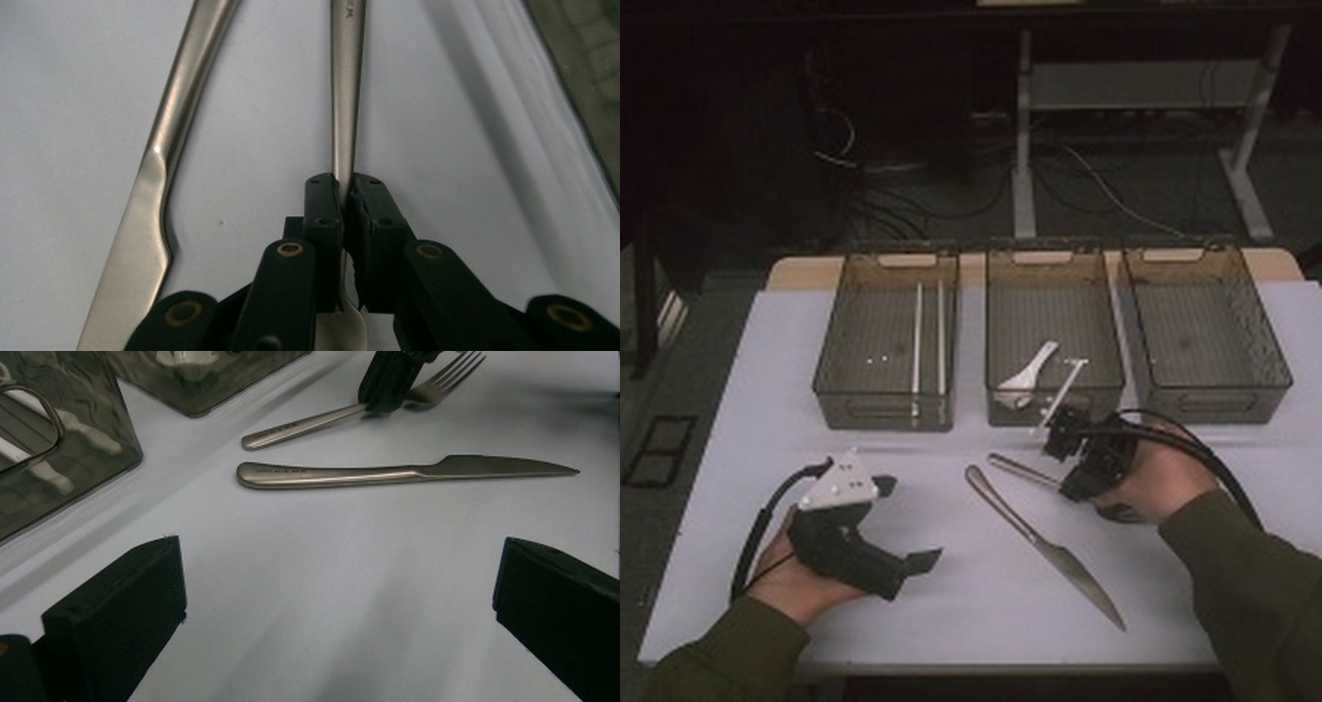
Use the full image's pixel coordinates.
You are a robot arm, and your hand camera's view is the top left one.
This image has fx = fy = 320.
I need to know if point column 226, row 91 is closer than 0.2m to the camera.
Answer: Yep
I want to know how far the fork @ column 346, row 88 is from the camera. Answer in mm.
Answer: 100mm
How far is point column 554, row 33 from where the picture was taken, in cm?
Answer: 10.3cm
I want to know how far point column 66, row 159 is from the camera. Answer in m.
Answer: 0.114m
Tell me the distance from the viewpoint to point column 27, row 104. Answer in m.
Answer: 0.113m
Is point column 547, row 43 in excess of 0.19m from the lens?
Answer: Nope
